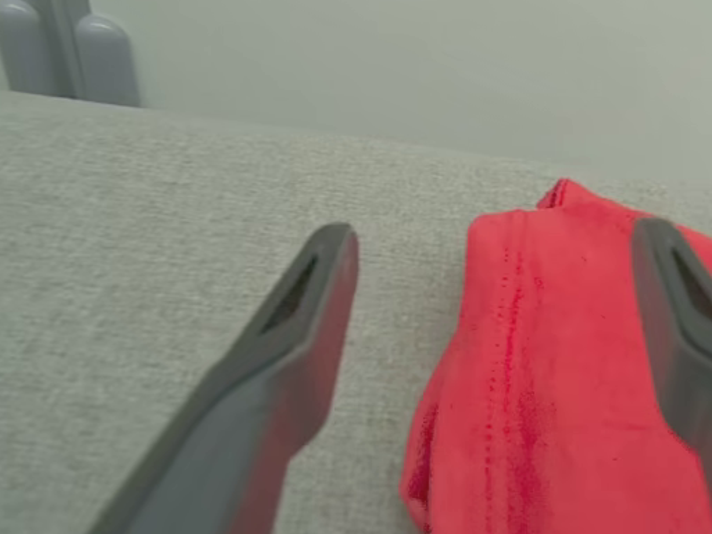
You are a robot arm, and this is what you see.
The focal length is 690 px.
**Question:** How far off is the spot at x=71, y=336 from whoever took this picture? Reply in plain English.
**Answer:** Roughly 19.8 centimeters.

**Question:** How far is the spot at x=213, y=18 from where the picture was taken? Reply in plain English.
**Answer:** The depth is 53.4 centimeters.

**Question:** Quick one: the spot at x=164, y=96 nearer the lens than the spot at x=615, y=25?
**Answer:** no

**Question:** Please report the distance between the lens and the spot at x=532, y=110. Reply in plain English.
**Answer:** 56.5 centimeters.

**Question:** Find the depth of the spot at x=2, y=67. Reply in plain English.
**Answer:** About 59.4 centimeters.

